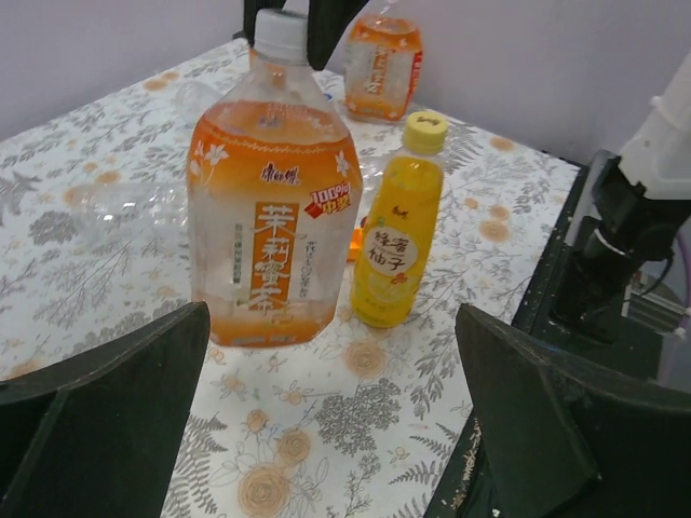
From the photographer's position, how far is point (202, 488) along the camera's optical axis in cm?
32.8

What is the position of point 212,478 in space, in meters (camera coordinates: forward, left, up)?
(0.333, 0.099, -0.171)

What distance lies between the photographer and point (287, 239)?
228 mm

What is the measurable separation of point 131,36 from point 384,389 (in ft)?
2.327

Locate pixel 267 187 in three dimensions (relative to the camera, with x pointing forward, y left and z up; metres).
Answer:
(0.208, 0.034, 0.037)

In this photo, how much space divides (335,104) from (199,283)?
1.861 ft

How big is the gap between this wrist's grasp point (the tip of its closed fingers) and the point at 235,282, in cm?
10.5

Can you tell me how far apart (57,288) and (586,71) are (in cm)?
76.8

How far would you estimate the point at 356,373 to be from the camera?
1.322 ft

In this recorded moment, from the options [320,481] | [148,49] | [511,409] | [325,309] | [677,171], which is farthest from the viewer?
[148,49]

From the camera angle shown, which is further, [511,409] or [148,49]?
[148,49]

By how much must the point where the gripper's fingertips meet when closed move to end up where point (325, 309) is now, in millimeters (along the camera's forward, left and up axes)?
(129, 6, -12)

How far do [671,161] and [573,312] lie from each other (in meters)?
0.177

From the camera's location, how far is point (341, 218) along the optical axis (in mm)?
233

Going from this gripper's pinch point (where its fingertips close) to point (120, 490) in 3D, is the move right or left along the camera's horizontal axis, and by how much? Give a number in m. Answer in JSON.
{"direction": "left", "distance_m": 0.045}

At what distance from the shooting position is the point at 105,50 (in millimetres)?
680

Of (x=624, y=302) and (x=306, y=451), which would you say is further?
(x=624, y=302)

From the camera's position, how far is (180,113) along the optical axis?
26.40 inches

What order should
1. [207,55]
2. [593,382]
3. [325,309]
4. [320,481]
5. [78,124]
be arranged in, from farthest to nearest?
[207,55] → [78,124] → [320,481] → [325,309] → [593,382]

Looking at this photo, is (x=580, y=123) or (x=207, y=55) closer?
(x=580, y=123)

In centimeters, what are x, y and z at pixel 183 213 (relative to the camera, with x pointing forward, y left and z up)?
(52.4, 19.1, 6.2)

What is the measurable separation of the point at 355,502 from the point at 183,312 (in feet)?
0.891

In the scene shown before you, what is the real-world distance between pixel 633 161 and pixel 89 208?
23.56 inches

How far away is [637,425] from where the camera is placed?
6.0cm

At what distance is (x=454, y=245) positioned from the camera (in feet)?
1.728

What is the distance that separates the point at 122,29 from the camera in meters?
0.691

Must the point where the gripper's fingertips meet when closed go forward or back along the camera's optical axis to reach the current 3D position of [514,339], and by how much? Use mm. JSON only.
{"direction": "back", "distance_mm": 43}
